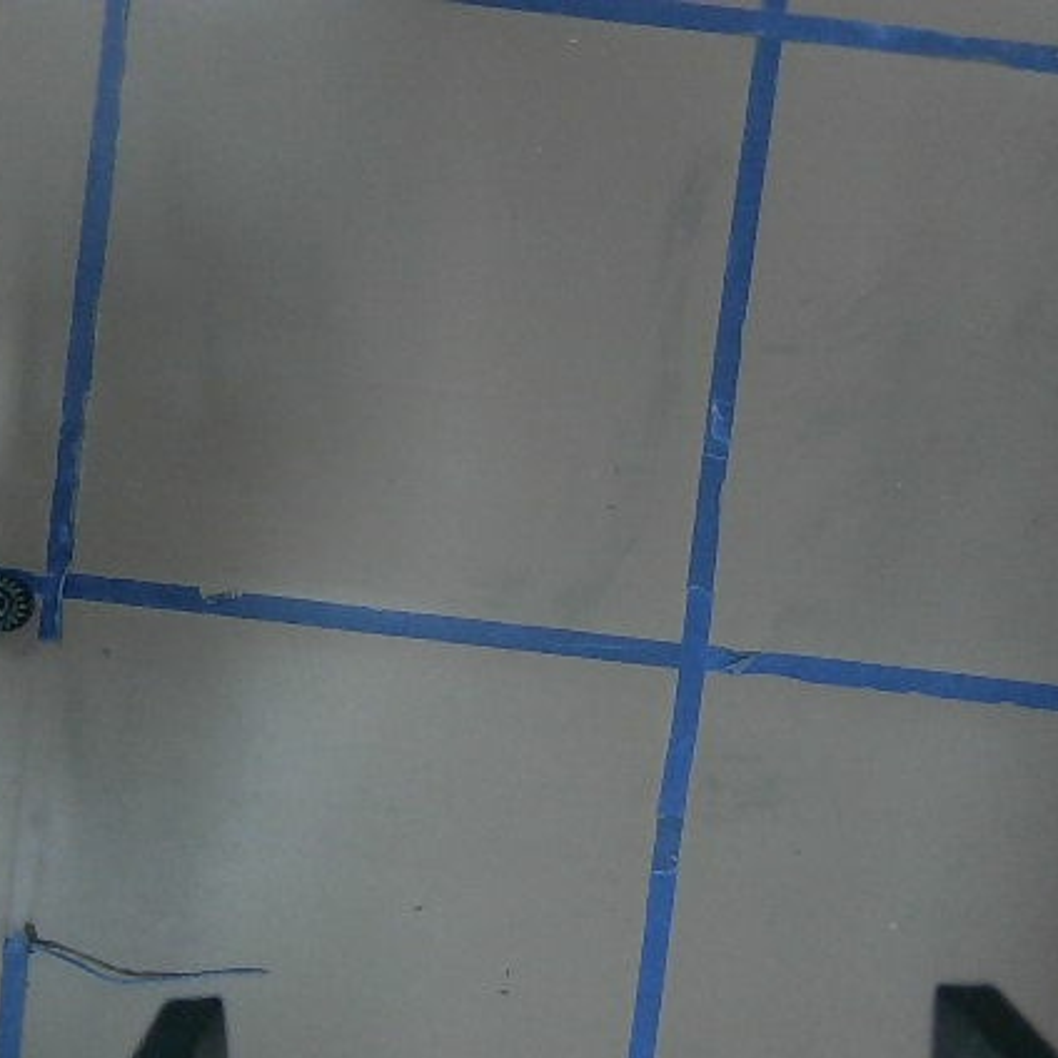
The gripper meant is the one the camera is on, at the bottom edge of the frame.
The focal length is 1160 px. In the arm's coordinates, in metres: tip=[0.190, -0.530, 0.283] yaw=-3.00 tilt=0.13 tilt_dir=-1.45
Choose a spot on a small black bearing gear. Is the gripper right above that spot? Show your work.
Small black bearing gear: pixel (1, 600)
Where the gripper would land: (519, 757)
Error right in the picture: about -0.198 m
Error up in the picture: about 0.067 m
Picture right, in the arm's axes = (cos(yaw), sin(yaw)) = (cos(-3.00), sin(-3.00)) = (-0.990, -0.141)
Picture up, in the arm's axes = (-sin(yaw), cos(yaw)) = (0.141, -0.990)
Move = error right * picture right + error up * picture up = -0.198 * (-0.990, -0.141) + 0.067 * (0.141, -0.990) = (0.205, -0.038) m
Target = tip + move = (0.190, -0.530) + (0.205, -0.038) = (0.395, -0.568) m
Distance to move = sqrt(0.205^2 + (-0.038)^2) = 0.208 m
Lined up (within 0.02 m)? 0.208 >= 0.02, so no
